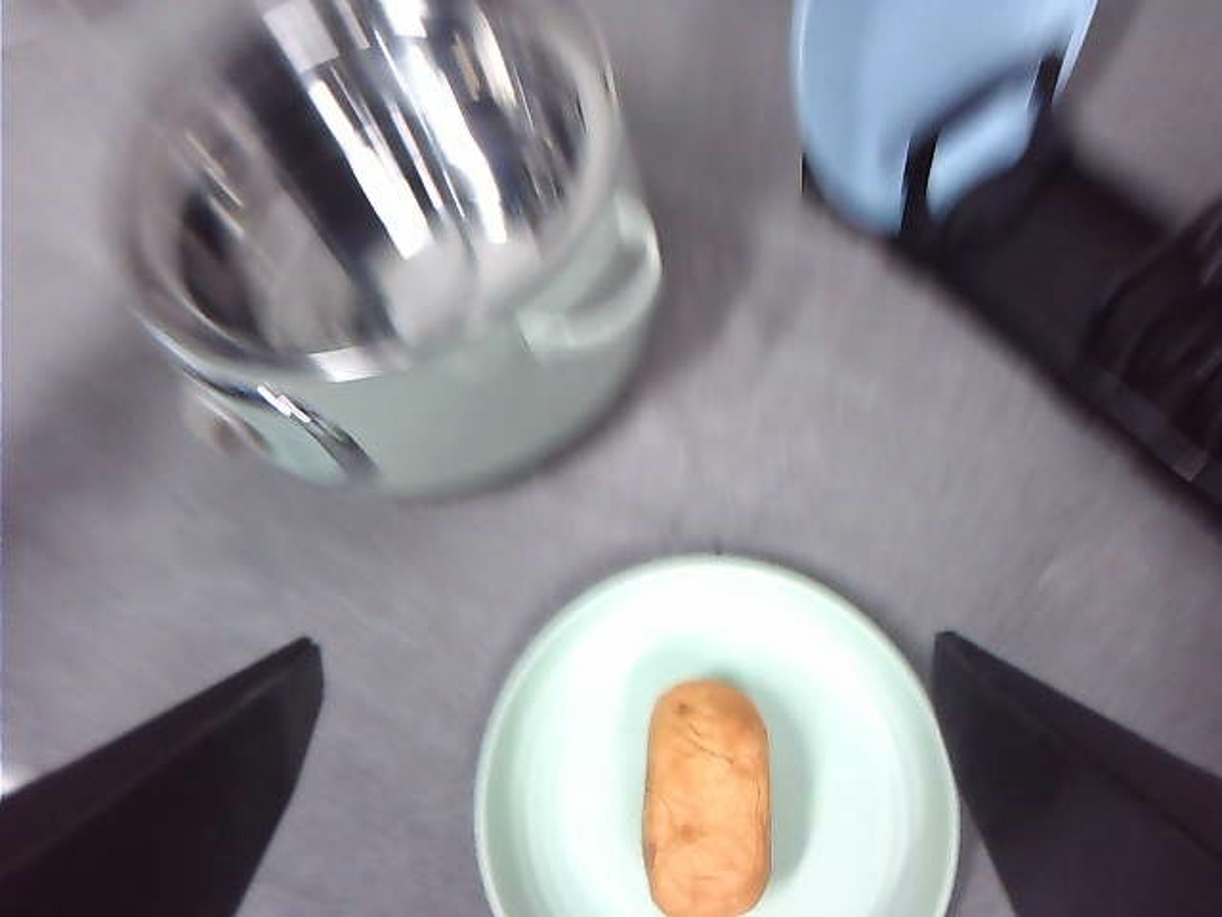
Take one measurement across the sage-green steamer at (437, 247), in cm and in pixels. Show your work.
True size ~ 24.4 cm
Opposite edges: (121, 247), (657, 247)
Size in the image = 657 - 121 = 536 px
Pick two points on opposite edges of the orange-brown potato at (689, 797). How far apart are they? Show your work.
True size ~ 4.9 cm
Opposite edges: (644, 797), (770, 797)
Size in the image = 770 - 644 = 126 px
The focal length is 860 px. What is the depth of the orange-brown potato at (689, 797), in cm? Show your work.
Depth = focal length * true size / size in the image = 860 * 4.9 / 126 = 33.4 cm
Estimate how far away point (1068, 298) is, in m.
0.456
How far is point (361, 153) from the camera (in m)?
0.470
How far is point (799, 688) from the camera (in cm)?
39.2
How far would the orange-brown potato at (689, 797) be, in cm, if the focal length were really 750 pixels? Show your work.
Depth = focal length * true size / size in the image = 750 * 4.9 / 126 = 29.2 cm
